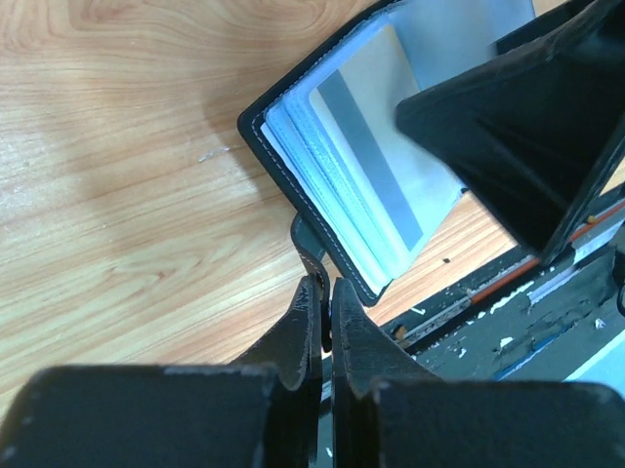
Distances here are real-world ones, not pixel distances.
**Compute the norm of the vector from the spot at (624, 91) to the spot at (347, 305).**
8.2 cm.

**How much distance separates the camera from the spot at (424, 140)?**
15.8 cm.

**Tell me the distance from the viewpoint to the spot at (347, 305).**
11.3 cm.

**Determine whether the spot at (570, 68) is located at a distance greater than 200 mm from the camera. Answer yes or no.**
No.

